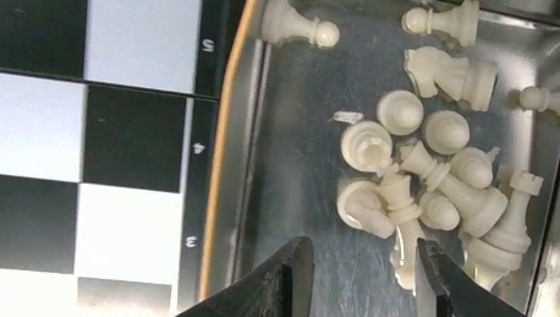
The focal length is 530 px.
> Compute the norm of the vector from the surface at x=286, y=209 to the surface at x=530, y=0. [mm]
~109 mm.
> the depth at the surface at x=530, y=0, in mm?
~156 mm.
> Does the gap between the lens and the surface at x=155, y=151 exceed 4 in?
Yes.
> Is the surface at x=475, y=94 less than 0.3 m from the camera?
Yes.
